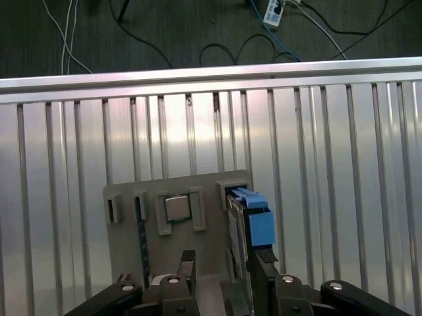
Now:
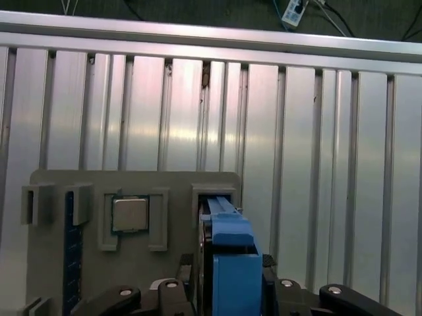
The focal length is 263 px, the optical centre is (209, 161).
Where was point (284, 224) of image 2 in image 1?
[285, 201]
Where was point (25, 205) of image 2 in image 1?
[107, 210]
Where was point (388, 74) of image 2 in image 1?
[346, 84]
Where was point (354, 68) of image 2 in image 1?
[321, 84]
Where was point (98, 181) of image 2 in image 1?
[151, 187]
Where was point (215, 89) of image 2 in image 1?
[224, 112]
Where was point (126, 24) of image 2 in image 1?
[155, 72]
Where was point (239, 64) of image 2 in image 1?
[238, 91]
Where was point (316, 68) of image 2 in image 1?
[294, 87]
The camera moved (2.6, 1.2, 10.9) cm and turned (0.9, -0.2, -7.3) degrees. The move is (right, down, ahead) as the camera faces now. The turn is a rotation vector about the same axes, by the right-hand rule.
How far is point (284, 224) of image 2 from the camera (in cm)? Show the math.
Match in image 1: (285, 201)
Lens distortion: small
Corrected for the turn = (285, 201) rotated by (-0.9, 0.2, 7.3) degrees = (280, 215)
Shift in y = 215 - 224 = -9 px, too small to triangulate
Depth ≈ 27.0 cm
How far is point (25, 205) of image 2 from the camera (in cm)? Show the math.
Match in image 1: (107, 210)
Lens distortion: small
Corrected for the turn = (107, 210) rotated by (-0.9, 0.2, 7.3) degrees = (102, 201)
Shift in x = 102 - 25 = 77 px
Pixels from centre = 102 - 209 = -107 px
Depth = (focal length · move right - pixels from centre · move ahead) / shift = (263 · 2.6 - (-107) · 10.9) / 77 = (683.8 - (-1166.3)) / 77 = 1850.1 / 77 = 24.0 cm
